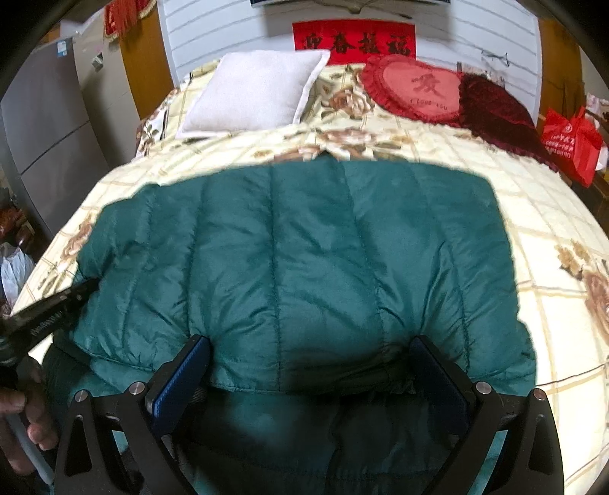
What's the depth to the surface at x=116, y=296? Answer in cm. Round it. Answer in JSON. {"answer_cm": 11}
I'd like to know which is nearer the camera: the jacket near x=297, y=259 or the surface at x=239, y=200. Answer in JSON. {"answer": "jacket near x=297, y=259"}
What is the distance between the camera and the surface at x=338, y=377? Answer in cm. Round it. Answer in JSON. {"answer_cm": 9}
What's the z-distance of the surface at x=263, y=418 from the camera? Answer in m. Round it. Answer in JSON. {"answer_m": 0.10}
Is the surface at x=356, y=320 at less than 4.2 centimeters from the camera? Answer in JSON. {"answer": false}
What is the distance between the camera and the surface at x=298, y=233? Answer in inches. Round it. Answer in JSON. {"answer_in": 5}
